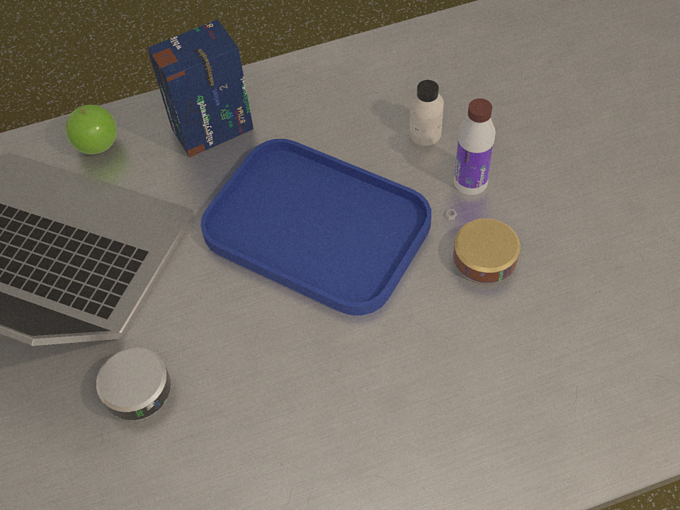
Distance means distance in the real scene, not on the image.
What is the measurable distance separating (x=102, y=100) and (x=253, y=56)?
46.5cm

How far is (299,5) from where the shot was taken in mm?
2770

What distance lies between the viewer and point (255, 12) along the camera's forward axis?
2.761 m

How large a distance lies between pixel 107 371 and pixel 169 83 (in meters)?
0.385

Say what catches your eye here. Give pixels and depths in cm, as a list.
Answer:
- can (133, 384): 105.0 cm
- tray (318, 225): 120.6 cm

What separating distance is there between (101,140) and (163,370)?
15.15 inches

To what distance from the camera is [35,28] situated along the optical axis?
2763 millimetres

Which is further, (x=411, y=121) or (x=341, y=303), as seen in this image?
(x=411, y=121)

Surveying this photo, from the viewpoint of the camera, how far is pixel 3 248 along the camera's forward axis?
3.922ft

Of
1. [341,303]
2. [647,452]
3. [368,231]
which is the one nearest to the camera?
[647,452]

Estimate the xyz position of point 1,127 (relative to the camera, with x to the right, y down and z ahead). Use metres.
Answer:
(-0.977, -0.369, 2.537)

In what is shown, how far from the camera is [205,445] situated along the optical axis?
104.0 cm

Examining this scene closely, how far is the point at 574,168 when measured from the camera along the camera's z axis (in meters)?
1.245

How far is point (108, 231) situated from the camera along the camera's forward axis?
1205 millimetres

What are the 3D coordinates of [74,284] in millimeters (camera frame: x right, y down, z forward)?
(-351, 39, 1159)

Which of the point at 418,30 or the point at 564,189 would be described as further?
the point at 418,30

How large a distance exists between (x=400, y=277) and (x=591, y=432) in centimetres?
30.5

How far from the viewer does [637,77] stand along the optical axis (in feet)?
4.386
